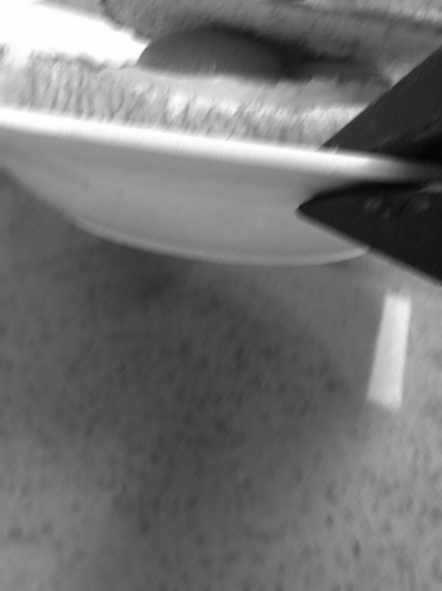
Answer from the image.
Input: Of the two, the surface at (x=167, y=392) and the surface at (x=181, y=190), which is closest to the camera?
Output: the surface at (x=181, y=190)
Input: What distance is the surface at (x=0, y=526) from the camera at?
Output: around 0.120 m
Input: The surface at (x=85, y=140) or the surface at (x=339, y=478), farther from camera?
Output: the surface at (x=339, y=478)
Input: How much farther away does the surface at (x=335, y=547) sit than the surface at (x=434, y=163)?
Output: around 0.048 m
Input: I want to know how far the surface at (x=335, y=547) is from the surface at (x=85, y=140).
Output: around 0.103 m
